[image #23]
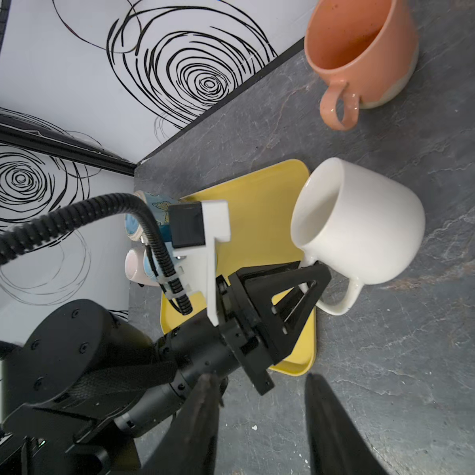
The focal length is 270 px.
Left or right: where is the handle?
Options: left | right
right

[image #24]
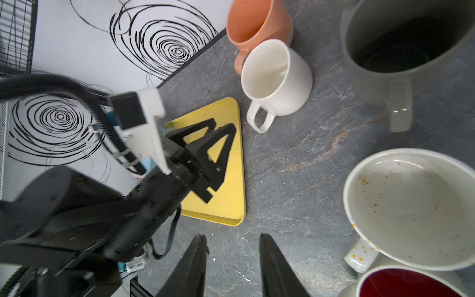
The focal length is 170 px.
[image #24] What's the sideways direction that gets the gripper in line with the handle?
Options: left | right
right

